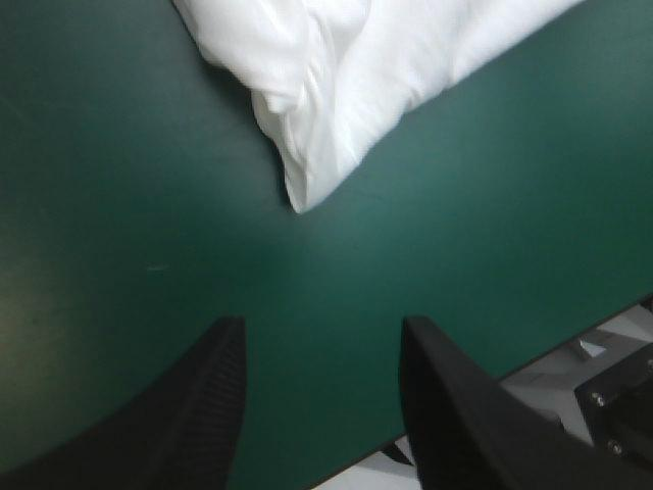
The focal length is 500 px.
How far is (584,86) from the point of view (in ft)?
0.84

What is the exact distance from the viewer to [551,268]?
0.26 metres

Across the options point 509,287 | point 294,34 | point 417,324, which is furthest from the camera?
point 509,287

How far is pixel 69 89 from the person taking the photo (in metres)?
0.21

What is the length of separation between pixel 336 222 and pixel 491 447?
168 millimetres

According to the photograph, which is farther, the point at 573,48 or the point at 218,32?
the point at 573,48

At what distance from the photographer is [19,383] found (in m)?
0.21

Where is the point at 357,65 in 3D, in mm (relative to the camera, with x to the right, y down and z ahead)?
(15, -66, 218)

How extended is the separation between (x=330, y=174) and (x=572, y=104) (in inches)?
5.51

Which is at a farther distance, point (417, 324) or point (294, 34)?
point (294, 34)

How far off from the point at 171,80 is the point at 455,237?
148 millimetres

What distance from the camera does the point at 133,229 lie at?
21.4 cm

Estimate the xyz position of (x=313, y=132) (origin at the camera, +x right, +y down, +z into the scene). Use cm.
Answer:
(-0.3, -3.3, 19.1)

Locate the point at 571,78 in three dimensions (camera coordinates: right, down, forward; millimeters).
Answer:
(125, -71, 255)

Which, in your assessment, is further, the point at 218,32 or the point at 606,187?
the point at 606,187

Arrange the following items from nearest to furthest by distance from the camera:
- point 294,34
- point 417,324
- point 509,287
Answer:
1. point 417,324
2. point 294,34
3. point 509,287

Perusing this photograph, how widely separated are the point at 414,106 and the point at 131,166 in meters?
0.13

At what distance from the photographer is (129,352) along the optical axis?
216 millimetres

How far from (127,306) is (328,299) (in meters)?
0.09

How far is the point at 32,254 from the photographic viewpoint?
8.11 inches

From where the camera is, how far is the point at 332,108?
0.659 ft

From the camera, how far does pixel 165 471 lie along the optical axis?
6.4cm

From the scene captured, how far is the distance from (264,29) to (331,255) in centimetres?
10.3
